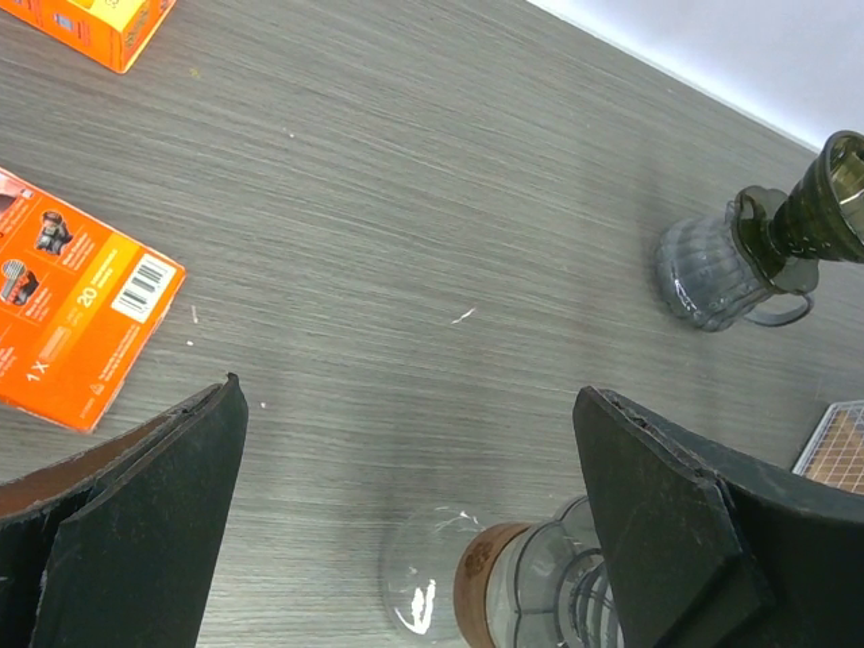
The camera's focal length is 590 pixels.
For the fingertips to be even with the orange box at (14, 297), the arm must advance 0.113 m.
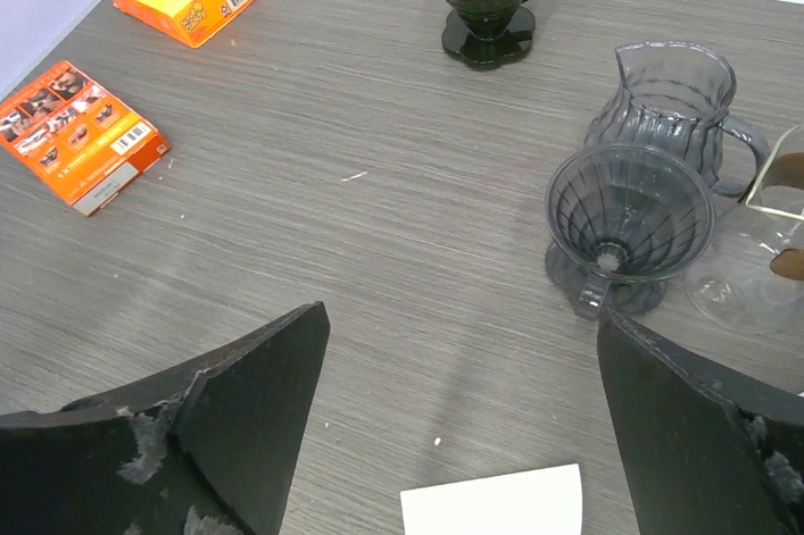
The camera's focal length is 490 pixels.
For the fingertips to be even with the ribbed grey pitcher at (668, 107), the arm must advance 0.232 m.
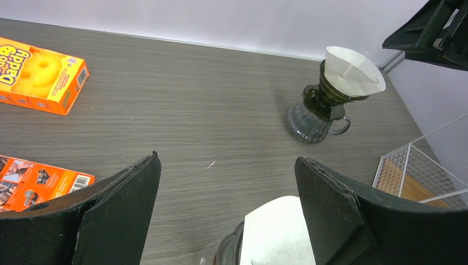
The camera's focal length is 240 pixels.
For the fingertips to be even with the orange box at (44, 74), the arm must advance 0.252 m.
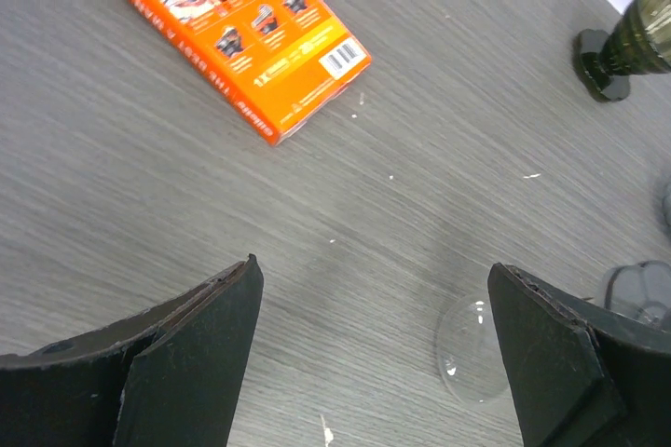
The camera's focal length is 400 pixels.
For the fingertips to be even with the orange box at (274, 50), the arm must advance 0.181 m.
